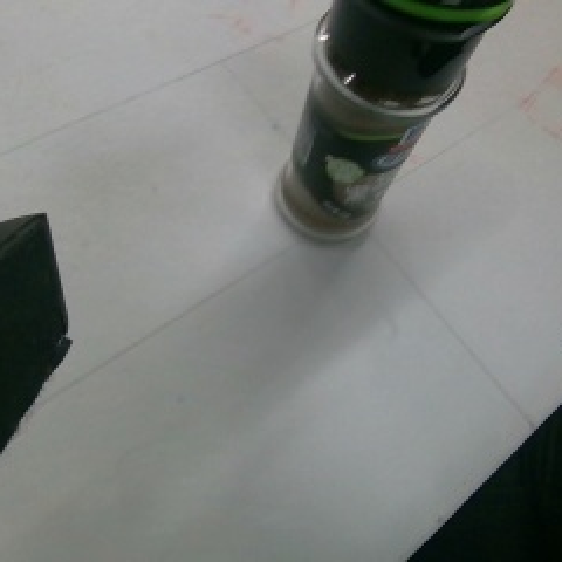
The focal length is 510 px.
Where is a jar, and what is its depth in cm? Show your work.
Pixel: (368, 129)
Edge pixels: (313, 58), (424, 127)
Apparent span = sqrt((424 - 313)^2 + (127 - 58)^2) = 131 px
Real span ≈ 3.5 cm
Depth = focal length * real span / apparent span = 510 * 3.5 / 131 = 13.6 cm
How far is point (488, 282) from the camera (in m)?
0.20
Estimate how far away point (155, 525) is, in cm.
14.7
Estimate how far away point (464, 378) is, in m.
0.18
